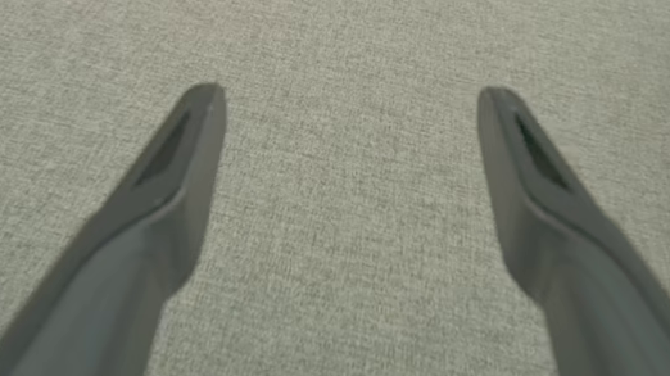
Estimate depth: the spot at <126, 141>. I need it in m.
0.203 m
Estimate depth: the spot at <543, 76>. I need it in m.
0.252 m
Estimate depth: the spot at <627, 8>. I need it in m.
0.300 m
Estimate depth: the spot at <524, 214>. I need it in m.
0.083 m
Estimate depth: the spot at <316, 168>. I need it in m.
0.208 m
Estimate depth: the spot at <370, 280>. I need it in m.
0.188 m
